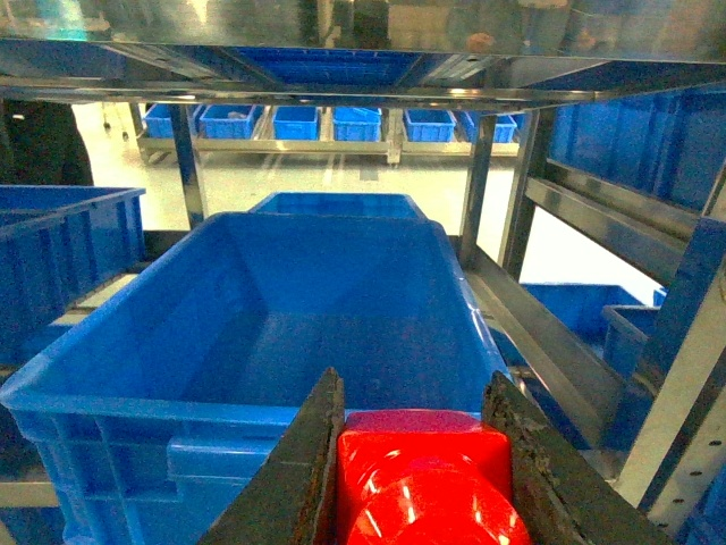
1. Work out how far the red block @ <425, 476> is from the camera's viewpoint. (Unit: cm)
6.8 cm.
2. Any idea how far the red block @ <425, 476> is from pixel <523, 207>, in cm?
~103.6 cm
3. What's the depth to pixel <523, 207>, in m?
Maybe 1.025 m.
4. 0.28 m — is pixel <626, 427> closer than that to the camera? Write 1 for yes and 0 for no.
0
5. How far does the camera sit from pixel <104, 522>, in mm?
The depth is 311 mm.
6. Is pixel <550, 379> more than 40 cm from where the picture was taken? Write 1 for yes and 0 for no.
1
